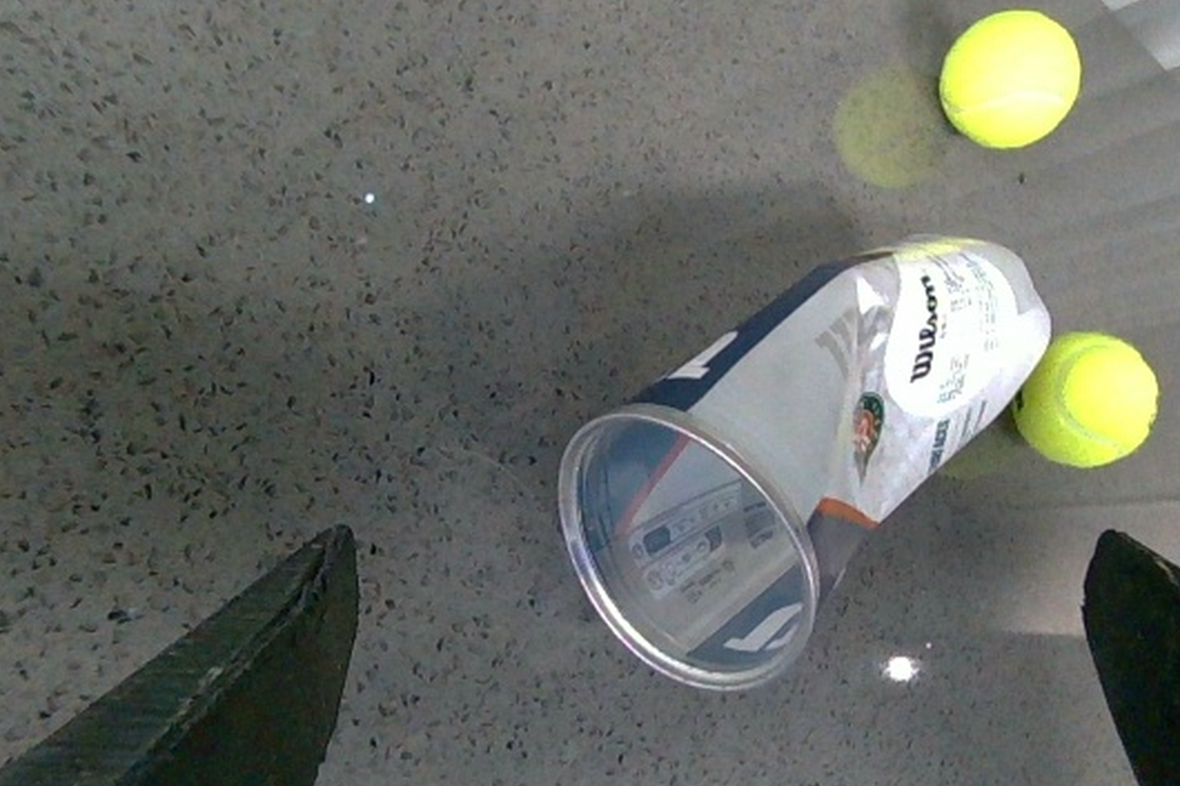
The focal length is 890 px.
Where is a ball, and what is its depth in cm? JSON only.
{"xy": [1011, 76], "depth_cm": 43.1}
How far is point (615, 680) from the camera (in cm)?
24.6
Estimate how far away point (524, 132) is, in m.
0.257
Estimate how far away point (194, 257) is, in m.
0.184
